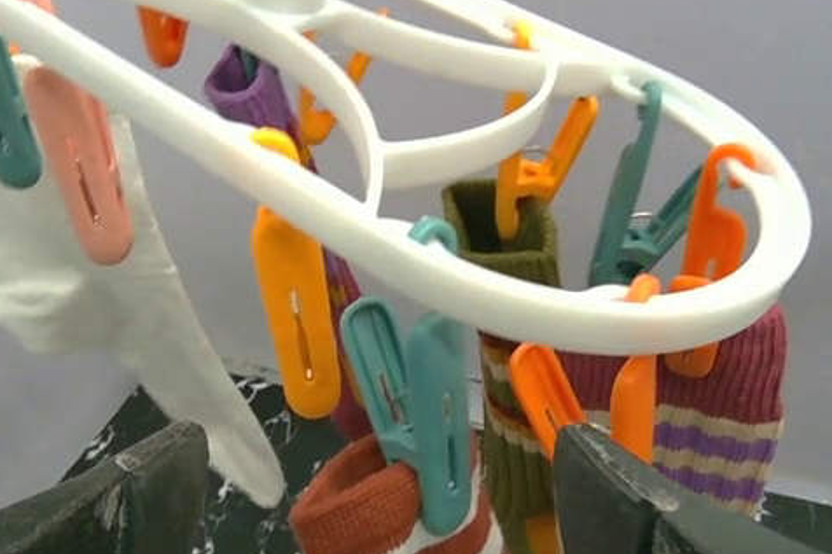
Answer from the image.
Would denying that the olive sock at pixel (523, 242) is to the left of the white sock at pixel (76, 296) be a mistake?
no

To crop the white sock at pixel (76, 296) out of this picture while leaving the olive sock at pixel (523, 242) in, which edge, left or right, should the crop come from?
left

Which of the teal peg at pixel (415, 383) or the olive sock at pixel (523, 242) leaves more empty space between itself and the bottom of the image?
the olive sock

With y measured upward from the image's bottom edge, is the y of the teal peg at pixel (415, 383) less than the y of the white sock at pixel (76, 296)?
yes

